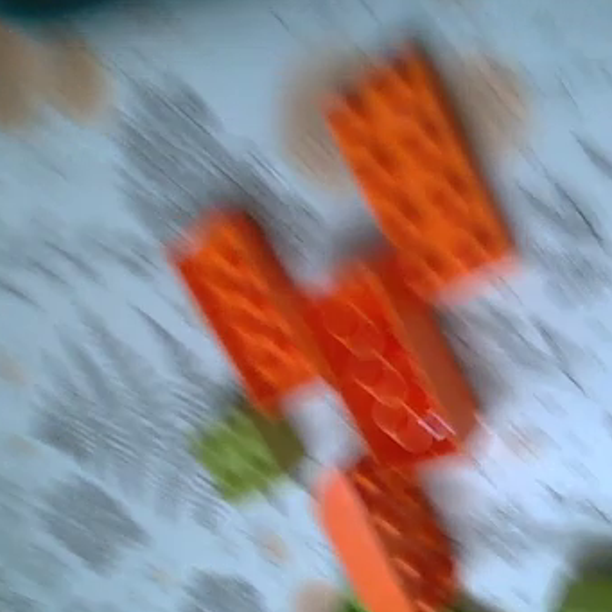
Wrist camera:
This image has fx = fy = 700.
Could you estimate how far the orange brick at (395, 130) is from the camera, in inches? 7.4 inches
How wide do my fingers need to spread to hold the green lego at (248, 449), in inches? 1.4 inches
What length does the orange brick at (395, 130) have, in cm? 6.2 centimeters
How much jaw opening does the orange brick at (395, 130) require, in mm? 31 millimeters
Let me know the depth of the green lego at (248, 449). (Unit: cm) 24.8 centimeters
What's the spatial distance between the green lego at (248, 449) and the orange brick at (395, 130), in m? 0.119 meters
